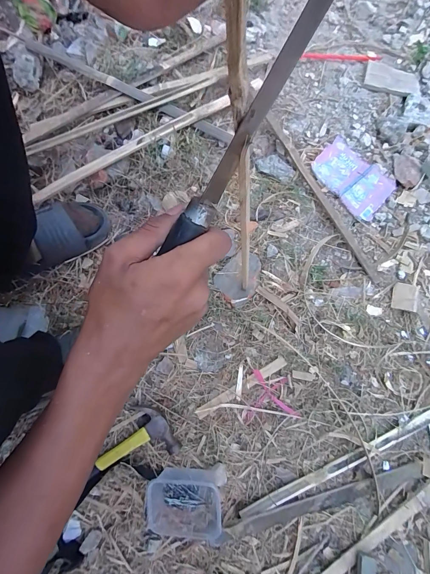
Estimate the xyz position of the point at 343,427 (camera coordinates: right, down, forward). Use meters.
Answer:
(0.209, 0.228, 0.479)

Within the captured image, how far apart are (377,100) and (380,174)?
0.17 m

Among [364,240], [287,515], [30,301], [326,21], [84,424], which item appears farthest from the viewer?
[326,21]

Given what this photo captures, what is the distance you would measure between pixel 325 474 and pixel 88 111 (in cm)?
79.1

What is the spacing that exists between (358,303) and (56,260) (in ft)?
1.81

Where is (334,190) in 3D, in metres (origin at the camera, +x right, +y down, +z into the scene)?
(0.231, -0.187, 0.570)

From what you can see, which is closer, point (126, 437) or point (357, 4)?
point (126, 437)

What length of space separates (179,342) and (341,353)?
0.923ft

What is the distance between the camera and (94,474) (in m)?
0.46

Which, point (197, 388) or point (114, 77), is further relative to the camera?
point (114, 77)

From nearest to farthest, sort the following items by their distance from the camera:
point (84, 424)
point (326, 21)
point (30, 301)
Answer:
1. point (84, 424)
2. point (30, 301)
3. point (326, 21)

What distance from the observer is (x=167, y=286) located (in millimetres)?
194

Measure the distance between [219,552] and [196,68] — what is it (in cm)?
88.8

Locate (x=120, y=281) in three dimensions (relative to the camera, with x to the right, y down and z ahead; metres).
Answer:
(-0.064, -0.004, 0.198)

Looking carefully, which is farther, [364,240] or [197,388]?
[364,240]

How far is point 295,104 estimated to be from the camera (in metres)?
0.61

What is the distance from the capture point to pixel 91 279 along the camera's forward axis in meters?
0.54

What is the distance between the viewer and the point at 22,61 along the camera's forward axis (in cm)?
60.6

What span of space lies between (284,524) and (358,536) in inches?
4.50

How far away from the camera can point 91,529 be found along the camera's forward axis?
46.7cm

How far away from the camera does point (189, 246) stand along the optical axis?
0.20 metres

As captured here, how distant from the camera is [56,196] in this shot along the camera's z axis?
1.930 feet

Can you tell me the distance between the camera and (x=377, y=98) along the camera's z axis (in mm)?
615
